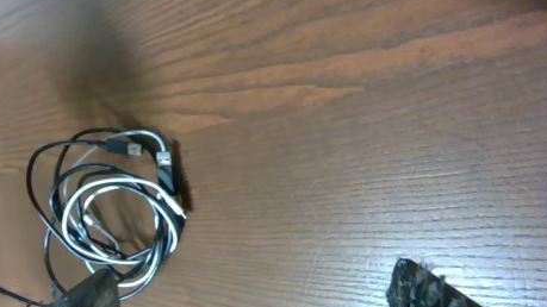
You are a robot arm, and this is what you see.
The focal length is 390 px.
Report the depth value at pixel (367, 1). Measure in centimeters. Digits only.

23.9

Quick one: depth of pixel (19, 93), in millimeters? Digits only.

504

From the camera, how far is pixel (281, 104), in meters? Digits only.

0.276

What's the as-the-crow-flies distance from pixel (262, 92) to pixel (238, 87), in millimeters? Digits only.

23

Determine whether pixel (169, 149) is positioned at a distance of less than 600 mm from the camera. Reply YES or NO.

YES.

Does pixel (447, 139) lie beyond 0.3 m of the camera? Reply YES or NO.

NO.

